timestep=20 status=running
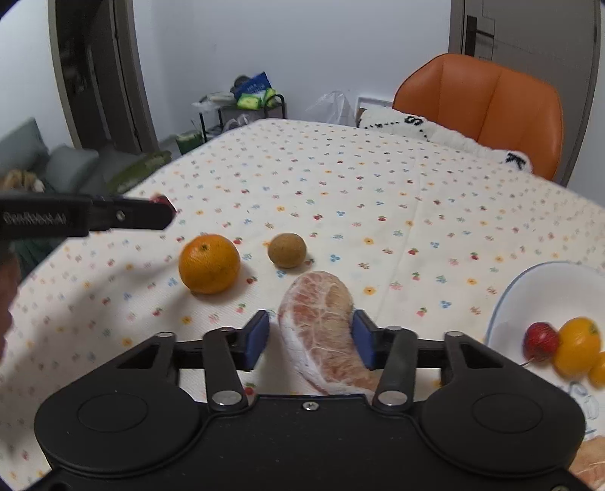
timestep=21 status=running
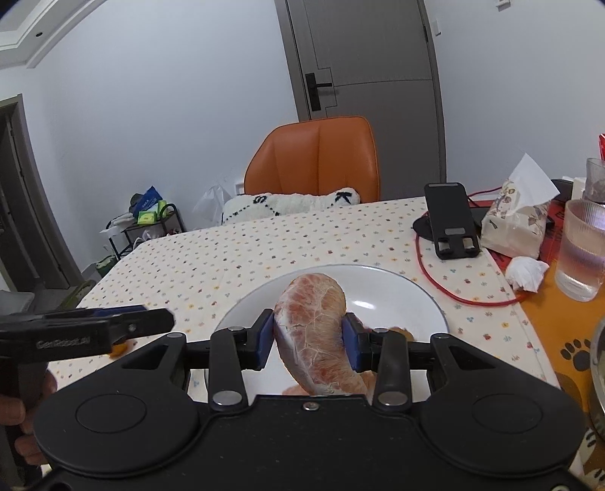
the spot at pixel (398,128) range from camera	157.6 centimetres.
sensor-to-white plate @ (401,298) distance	26.1 centimetres.
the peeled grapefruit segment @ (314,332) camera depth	11.7 centimetres.
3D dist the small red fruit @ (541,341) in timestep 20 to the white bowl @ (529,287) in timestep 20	3.7 centimetres.
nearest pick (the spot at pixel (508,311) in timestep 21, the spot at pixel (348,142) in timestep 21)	The spot at pixel (508,311) in timestep 21.
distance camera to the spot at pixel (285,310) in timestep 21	12.3 centimetres.
